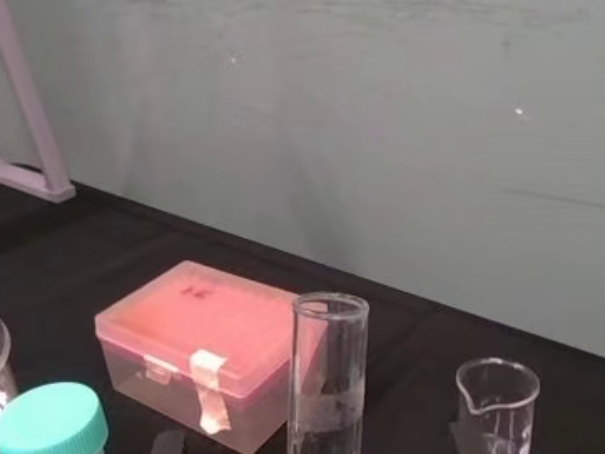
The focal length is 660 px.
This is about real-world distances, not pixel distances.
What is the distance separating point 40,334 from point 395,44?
0.488 metres

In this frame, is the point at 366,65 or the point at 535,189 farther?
the point at 366,65

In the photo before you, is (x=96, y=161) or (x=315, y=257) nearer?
(x=315, y=257)

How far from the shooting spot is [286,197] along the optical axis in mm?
952

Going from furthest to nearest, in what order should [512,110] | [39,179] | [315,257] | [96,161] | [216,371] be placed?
1. [96,161]
2. [315,257]
3. [39,179]
4. [512,110]
5. [216,371]

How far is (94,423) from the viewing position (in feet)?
0.695

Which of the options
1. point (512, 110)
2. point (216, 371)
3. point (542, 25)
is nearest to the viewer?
point (216, 371)

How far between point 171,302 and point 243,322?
0.053m

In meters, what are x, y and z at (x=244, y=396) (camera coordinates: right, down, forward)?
(-0.029, 0.086, 0.335)

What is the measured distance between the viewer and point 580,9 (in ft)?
1.989

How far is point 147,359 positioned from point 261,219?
2.107 ft

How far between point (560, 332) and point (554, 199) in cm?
16.3

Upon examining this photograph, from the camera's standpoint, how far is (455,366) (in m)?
0.417

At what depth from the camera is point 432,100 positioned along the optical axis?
29.13 inches

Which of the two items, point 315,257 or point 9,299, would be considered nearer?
point 9,299

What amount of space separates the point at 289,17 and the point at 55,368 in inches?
21.30

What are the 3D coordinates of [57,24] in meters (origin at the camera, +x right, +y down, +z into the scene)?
(-0.436, -0.362, 1.147)

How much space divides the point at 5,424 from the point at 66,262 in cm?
38.1

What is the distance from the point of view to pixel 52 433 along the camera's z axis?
0.672 ft

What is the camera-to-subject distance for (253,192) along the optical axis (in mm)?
995

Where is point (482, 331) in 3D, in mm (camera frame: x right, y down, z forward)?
(120, 70, 447)

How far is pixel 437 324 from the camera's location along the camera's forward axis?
457mm

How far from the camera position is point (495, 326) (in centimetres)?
45.0
